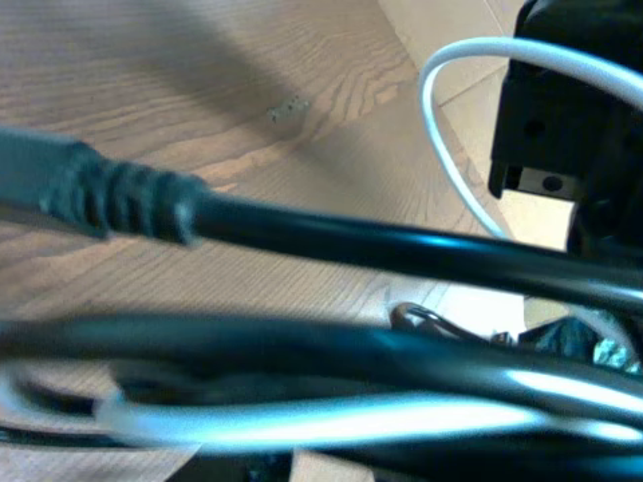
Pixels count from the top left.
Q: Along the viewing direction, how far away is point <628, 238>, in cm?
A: Around 10.5 centimetres.
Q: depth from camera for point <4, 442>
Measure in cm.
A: Around 20.5 centimetres.
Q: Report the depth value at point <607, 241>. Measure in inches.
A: Around 4.2 inches.
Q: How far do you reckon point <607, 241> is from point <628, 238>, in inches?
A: Around 0.2 inches.
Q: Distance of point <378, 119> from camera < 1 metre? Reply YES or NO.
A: YES.
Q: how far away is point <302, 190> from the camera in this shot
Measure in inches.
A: Around 17.6 inches.
